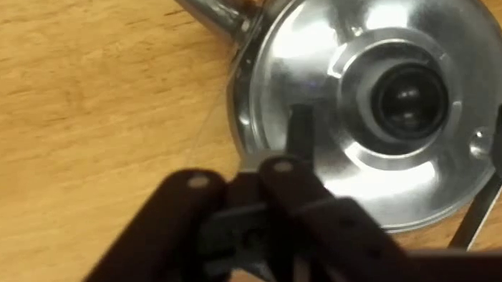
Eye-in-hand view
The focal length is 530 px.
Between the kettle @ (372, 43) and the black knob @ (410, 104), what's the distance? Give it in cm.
Approximately 2.4 cm.
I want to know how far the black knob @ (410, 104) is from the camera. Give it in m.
Close to 0.171 m.
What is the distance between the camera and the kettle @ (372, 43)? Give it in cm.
17.7 cm from the camera.
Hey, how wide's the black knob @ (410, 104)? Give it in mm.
About 25 mm across.
